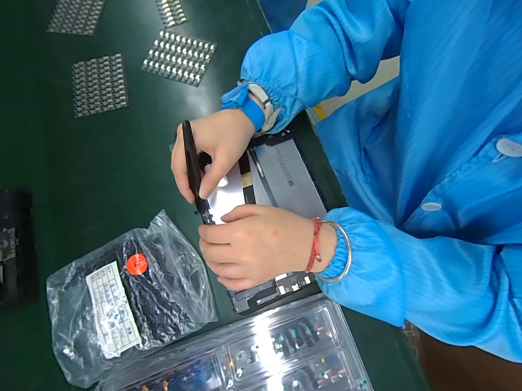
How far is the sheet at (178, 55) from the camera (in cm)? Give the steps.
Opposite edges: (149, 49), (207, 67)
True size ≈ 9.7 cm
Size in the image = √((207 − 149)² + (67 − 49)²) = 61 px
Focal length ≈ 220 px
Distance = focal length × true size ÷ size in the image = 220 × 9.7 ÷ 61 = 35.0 cm
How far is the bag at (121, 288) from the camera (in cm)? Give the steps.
Opposite edges: (51, 345), (204, 264)
True size ≈ 20.4 cm
Size in the image = √((204 − 51)² + (345 − 264)²) = 173 px
Distance = focal length × true size ÷ size in the image = 220 × 20.4 ÷ 173 = 25.9 cm
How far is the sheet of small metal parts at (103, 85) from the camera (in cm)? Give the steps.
Opposite edges: (72, 90), (125, 80)
True size ≈ 8.4 cm
Size in the image = √((125 − 72)² + (90 − 80)²) = 54 px
Distance = focal length × true size ÷ size in the image = 220 × 8.4 ÷ 54 = 34.2 cm
